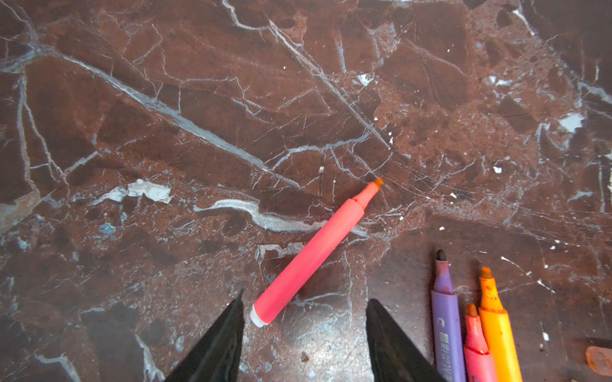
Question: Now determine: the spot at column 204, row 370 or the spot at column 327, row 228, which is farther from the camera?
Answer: the spot at column 327, row 228

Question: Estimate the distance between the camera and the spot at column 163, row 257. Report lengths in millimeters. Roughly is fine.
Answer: about 150 mm

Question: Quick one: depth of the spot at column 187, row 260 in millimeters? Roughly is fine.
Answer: about 150 mm

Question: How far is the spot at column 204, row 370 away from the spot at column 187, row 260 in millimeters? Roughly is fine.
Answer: about 104 mm

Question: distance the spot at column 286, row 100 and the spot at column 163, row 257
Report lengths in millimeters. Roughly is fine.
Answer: about 141 mm

